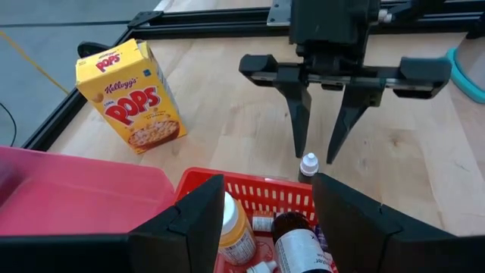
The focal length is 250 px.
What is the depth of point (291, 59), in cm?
39.4
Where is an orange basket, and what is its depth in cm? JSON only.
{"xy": [268, 194], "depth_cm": 21.4}
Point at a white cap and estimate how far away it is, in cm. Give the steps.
Location: (308, 165)
Edge pixels: (302, 172), (316, 158)
Apparent span = sqrt((316 - 302)^2 + (172 - 158)^2) = 20 px
True span ≈ 1.9 cm
Depth = focal length * true span / apparent span = 250 * 1.9 / 20 = 23.8 cm
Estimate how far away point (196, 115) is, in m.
0.349
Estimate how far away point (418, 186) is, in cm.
24.1
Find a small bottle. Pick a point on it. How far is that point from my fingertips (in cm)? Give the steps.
Where the fingertips would meet: at (267, 182), depth ≈ 11.0 cm
Small bottle: at (300, 254), depth ≈ 17.1 cm
Forward = object depth - fingertip depth = 17.1 - 11.0 = 6.1 cm
Right of the fingertips ≈ 2.9 cm
Down from the fingertips ≈ 6.2 cm
Distance = sqrt(forward^2 + right^2 + down^2) = sqrt(6.1^2 + 2.9^2 + 6.2^2) = 9.2 cm
